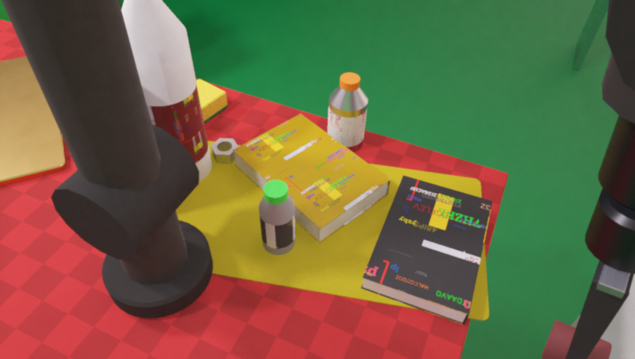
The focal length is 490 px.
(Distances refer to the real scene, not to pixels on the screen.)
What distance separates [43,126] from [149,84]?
1.094 ft

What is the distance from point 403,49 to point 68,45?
8.103ft

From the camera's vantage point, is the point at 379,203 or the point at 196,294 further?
the point at 379,203

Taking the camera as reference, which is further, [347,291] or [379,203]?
[379,203]

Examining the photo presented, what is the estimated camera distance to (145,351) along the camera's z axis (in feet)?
1.863

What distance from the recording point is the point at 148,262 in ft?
1.821

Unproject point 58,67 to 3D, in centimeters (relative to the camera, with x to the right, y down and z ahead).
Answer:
(-19.4, -8.4, 36.4)

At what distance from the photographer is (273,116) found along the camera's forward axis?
2.859ft

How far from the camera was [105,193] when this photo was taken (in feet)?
1.502

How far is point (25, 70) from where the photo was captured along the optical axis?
934 mm

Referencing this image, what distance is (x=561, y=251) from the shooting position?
5.717 ft

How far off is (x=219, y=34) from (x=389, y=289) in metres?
2.409

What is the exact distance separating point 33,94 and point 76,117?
58.8 cm

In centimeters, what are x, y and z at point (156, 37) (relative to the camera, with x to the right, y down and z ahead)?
(-19.0, -16.8, 57.6)

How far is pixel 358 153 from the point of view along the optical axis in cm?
80.8

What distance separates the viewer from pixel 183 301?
23.25 inches

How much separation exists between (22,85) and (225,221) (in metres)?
0.515

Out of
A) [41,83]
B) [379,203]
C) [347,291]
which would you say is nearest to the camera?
[41,83]

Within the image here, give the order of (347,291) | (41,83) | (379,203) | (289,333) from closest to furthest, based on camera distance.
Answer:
(41,83) < (289,333) < (347,291) < (379,203)

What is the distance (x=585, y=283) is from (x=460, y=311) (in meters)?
1.318

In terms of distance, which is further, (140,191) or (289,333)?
(289,333)

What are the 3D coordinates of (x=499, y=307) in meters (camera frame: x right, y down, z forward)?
(0.590, 0.415, 1.585)

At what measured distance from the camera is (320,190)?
70.2 cm
